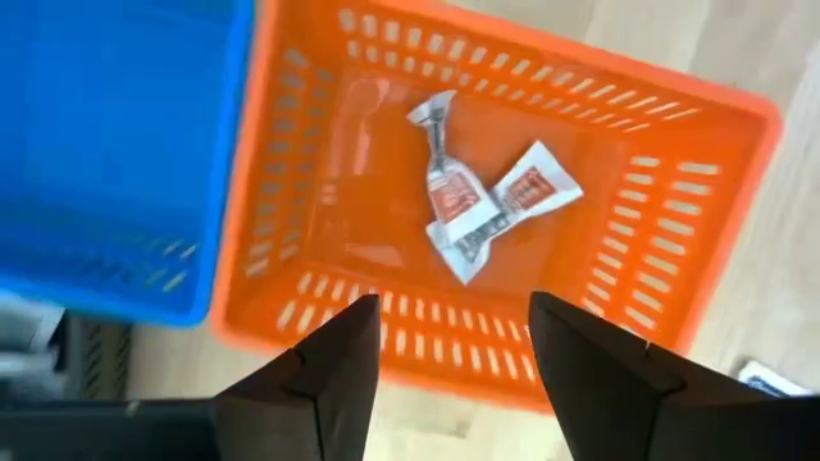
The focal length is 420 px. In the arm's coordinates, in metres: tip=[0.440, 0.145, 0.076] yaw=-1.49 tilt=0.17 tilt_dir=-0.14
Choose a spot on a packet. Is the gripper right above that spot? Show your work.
Packet: pixel (465, 209)
Where the gripper would land: (431, 248)
Error right in the picture ≈ 0.012 m
Error up in the picture ≈ 0.018 m
Picture right, in the arm's axes = (cos(yaw), sin(yaw)) = (cos(-1.49), sin(-1.49)) = (0.081, -0.997)
Picture up, in the arm's axes = (-sin(yaw), cos(yaw)) = (0.997, 0.081)
Move = error right · picture right + error up · picture up = 0.012 · (0.081, -0.997) + 0.018 · (0.997, 0.081) = (0.019, -0.011) m
Target = tip + move = (0.440, 0.145) + (0.019, -0.011) = (0.459, 0.134) m
Length of the move = √(0.019² + (-0.011)²) = 0.022 m
Lined up (within 0.02 m)? 0.022 ≥ 0.02, so no
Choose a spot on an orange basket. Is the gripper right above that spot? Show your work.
Orange basket: pixel (661, 138)
Where the gripper would land: (431, 248)
Error right in the picture ≈ 0.083 m
Error up in the picture ≈ 0.044 m
Picture right, in the arm's axes = (cos(yaw), sin(yaw)) = (cos(-1.49), sin(-1.49)) = (0.081, -0.997)
Picture up, in the arm's axes = (-sin(yaw), cos(yaw)) = (0.997, 0.081)
Move = error right · picture right + error up · picture up = 0.083 · (0.081, -0.997) + 0.044 · (0.997, 0.081) = (0.051, -0.079) m
Target = tip + move = (0.440, 0.145) + (0.051, -0.079) = (0.491, 0.066) m
Length of the move = √(0.051² + (-0.079)²) = 0.094 m
Lined up (within 0.02 m)? 0.094 ≥ 0.02, so no
